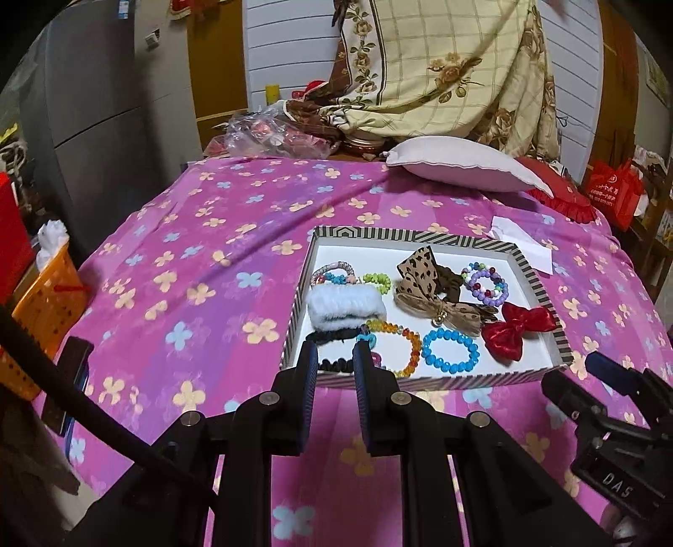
Is the spot at (x=317, y=476) more remote from the camera than the spot at (x=364, y=202)?
nope

How far from the camera would you say the spot at (x=396, y=460) is?
184 millimeters

is the spot at (x=237, y=127) behind the spot at (x=493, y=164) depth-wise
yep

i need the depth for the spot at (x=446, y=442)
65 millimeters

